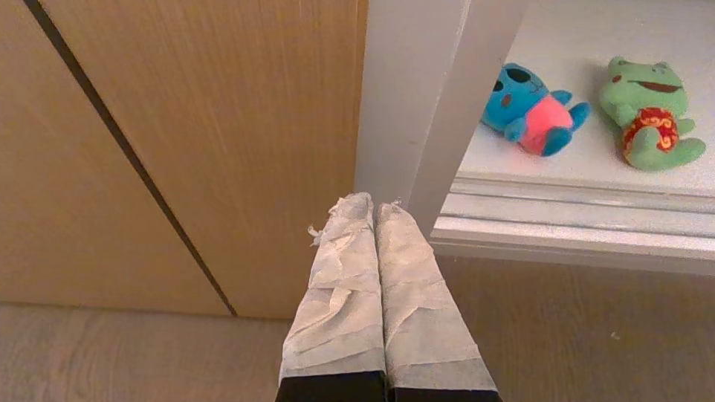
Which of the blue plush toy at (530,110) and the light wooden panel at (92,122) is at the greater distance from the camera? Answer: The blue plush toy lies farther out.
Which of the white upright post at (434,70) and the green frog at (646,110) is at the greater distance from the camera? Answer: The green frog lies farther out.
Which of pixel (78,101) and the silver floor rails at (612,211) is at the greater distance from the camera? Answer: The silver floor rails at (612,211) lies farther out.
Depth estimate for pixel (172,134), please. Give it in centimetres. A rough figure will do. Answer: Roughly 30 centimetres.
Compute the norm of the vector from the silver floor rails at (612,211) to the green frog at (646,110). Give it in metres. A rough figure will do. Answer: It comes to 0.15 metres.
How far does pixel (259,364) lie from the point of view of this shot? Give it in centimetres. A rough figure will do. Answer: 66 centimetres or so.
